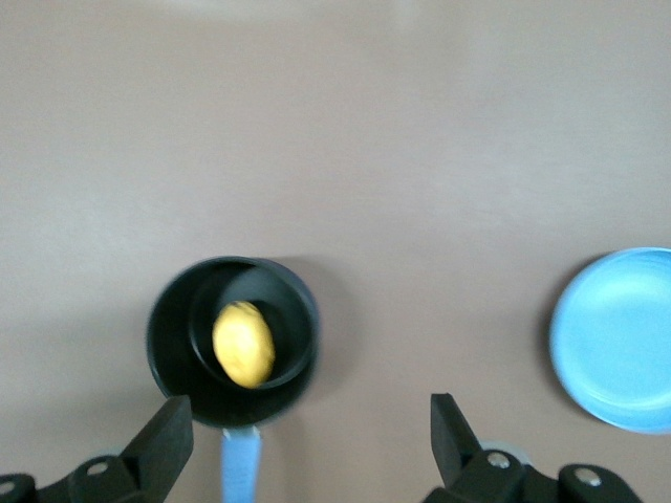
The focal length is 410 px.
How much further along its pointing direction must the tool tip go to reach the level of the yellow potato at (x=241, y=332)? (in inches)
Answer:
10.2 inches
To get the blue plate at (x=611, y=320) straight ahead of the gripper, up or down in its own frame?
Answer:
down
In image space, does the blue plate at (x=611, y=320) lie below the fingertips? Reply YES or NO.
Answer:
NO
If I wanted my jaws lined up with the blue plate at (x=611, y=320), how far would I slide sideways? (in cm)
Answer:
32.0 centimetres to the right
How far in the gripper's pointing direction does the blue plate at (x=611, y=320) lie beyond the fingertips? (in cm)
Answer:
27.9 centimetres
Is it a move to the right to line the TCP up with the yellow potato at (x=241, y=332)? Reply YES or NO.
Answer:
NO
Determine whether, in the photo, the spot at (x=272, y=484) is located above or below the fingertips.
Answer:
below
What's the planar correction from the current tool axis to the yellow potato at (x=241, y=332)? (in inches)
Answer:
3.5 inches to the left, then 2.1 inches down
